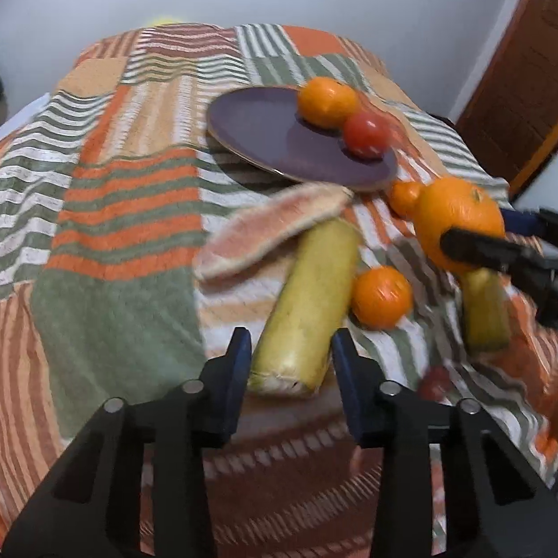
Width of the yellow banana-like fruit please. Answer: My estimate is 1.3 inches.
Camera-to-pink grapefruit slice range? Answer: Its depth is about 6.1 inches.
Give me the range from the camera to the yellow banana-like fruit. Answer: It's 4.9 inches away.
